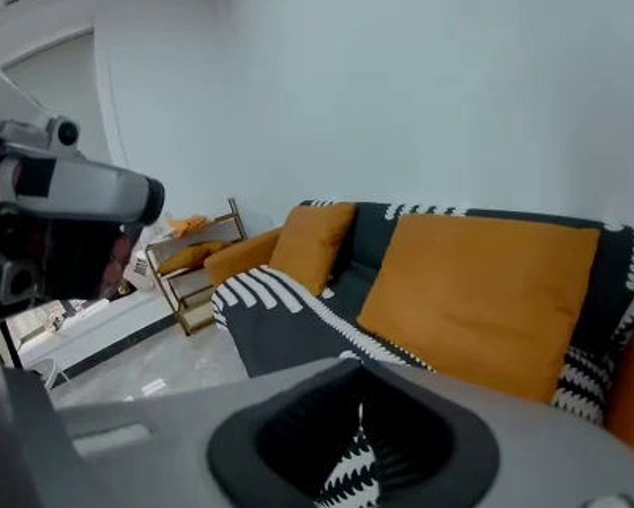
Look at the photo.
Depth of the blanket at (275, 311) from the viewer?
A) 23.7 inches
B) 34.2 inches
B
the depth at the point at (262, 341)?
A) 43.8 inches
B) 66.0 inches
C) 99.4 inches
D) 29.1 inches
D
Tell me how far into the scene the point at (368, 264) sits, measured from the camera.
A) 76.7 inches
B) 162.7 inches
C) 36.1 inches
C
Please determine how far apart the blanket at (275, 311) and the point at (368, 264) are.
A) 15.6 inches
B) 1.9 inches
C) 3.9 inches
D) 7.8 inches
A
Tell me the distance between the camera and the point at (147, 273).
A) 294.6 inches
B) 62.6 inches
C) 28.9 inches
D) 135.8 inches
B
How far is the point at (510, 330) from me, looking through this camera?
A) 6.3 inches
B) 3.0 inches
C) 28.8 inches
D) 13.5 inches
D
